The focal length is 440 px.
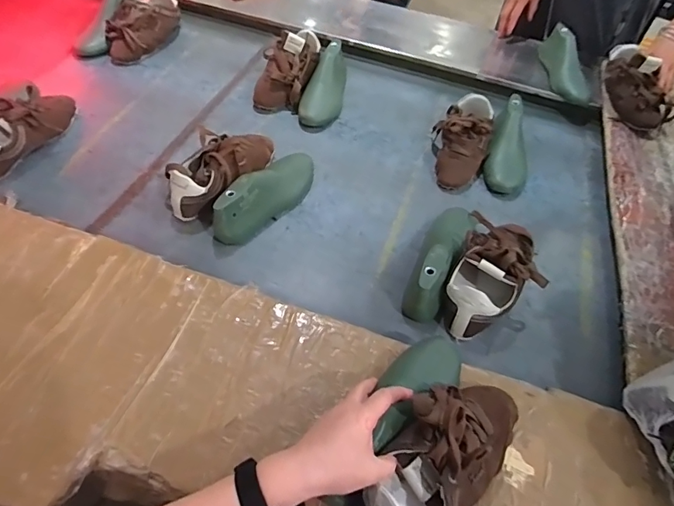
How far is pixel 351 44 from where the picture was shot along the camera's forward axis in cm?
116.9

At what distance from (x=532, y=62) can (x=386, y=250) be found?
78.0 centimetres

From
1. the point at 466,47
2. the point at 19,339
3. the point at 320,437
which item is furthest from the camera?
the point at 466,47

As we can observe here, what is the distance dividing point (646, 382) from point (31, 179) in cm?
103.7

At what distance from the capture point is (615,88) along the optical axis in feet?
3.402

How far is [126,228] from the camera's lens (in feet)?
2.485

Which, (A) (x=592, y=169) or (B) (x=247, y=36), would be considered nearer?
(A) (x=592, y=169)

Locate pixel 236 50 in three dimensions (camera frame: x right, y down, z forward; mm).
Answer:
(-263, -527, 1157)

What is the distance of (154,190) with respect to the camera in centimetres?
82.1

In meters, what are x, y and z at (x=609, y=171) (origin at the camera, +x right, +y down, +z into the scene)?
(0.561, -0.168, 0.914)

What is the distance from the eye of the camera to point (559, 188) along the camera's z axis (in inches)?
35.90

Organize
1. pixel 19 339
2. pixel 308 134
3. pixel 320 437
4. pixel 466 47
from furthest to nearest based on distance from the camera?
1. pixel 466 47
2. pixel 308 134
3. pixel 19 339
4. pixel 320 437

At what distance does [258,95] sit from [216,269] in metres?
0.455

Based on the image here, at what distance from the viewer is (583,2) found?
3.650 feet

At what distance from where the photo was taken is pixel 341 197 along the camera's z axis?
0.850 m

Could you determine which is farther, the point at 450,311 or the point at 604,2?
the point at 604,2

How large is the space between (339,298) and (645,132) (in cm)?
80.0

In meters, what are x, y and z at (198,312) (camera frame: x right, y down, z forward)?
(-0.195, 0.083, 0.622)

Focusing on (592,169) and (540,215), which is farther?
(592,169)

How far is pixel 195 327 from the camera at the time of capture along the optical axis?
23.92 inches

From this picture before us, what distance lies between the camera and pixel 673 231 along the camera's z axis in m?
0.820

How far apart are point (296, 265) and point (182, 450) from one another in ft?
1.109

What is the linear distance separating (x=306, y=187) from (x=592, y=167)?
2.095 feet
